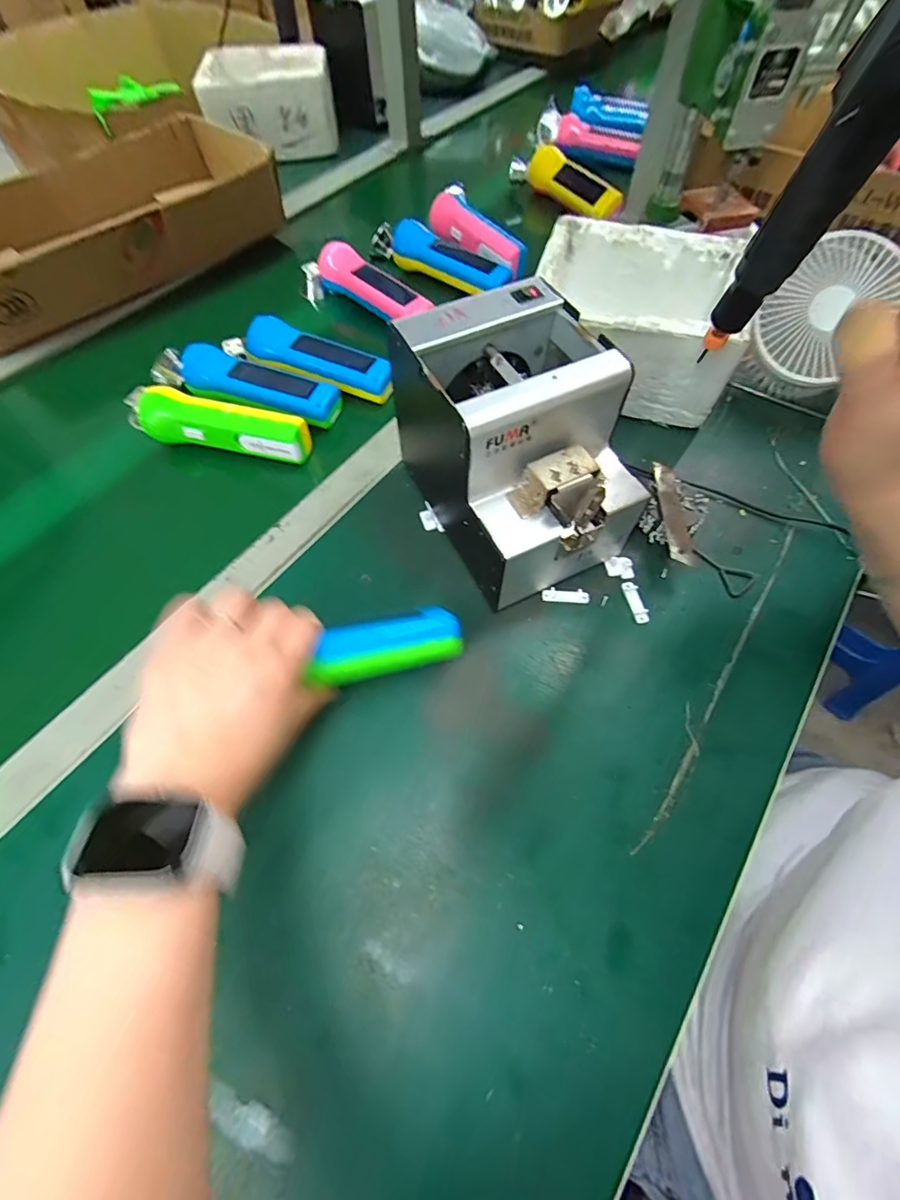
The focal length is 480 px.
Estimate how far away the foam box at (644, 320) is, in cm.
48.8
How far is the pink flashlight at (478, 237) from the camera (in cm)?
62.8
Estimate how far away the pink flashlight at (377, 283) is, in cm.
57.6
